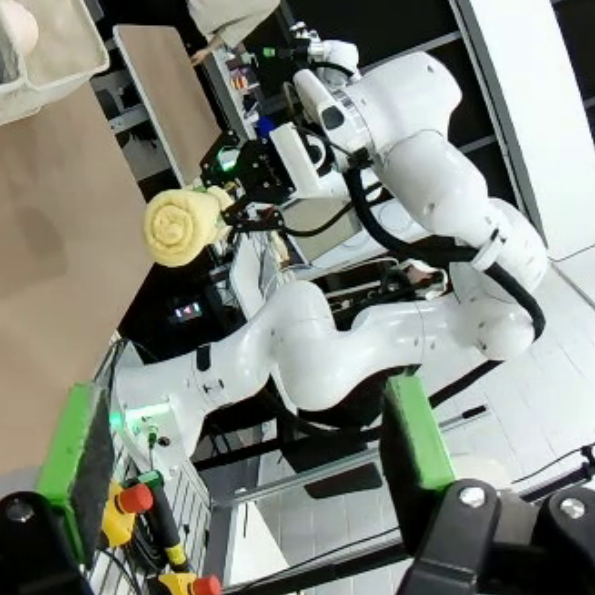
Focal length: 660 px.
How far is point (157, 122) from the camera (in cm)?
193.0
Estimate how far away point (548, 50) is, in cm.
386.7
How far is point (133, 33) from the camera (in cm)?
200.9
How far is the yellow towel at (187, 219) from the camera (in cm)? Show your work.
Actual span ≈ 7.7 cm
Edges: (186, 189), (189, 260)
Span in pixels = √((189 - 186)² + (260 - 189)²) = 71 px
Depth = focal length · actual span / span in pixels = 660 · 7.7 / 71 = 71.6 cm
